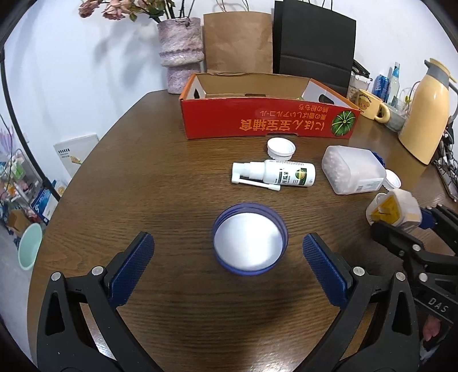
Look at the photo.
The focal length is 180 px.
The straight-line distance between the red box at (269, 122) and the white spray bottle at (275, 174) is 11.4 centimetres.
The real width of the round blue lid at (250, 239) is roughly 6.8 centimetres.
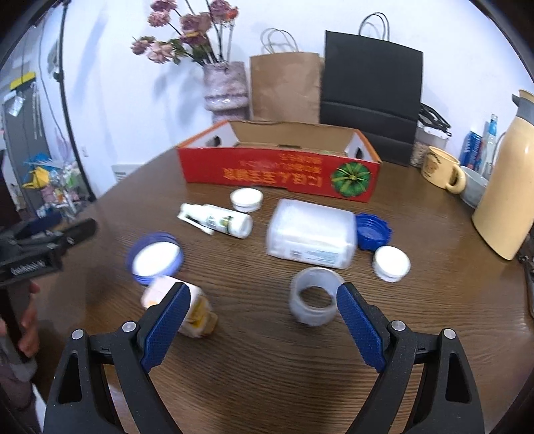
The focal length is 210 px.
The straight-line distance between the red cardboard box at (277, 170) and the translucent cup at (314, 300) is 19.5 centimetres.
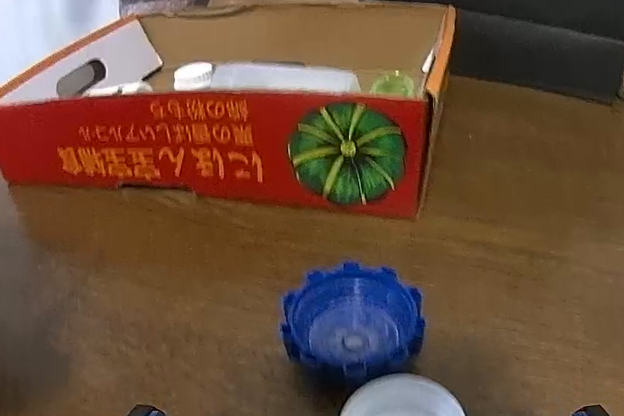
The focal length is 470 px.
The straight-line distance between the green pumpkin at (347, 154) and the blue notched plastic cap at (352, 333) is 8.9 centimetres.
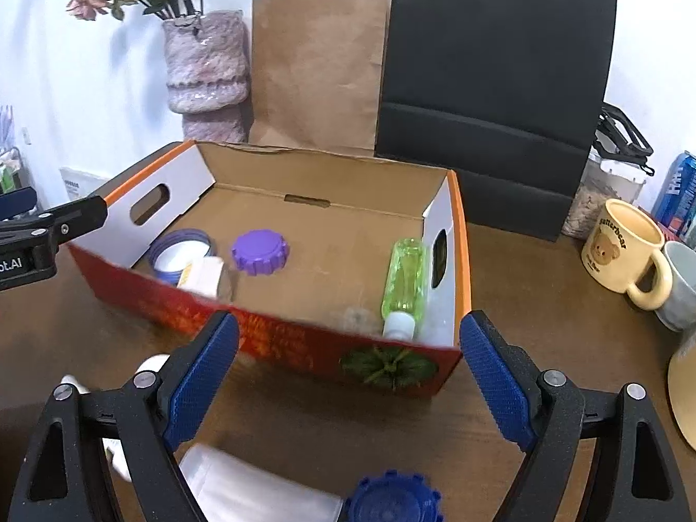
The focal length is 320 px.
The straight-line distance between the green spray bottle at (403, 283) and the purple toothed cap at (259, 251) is 13.1 centimetres.
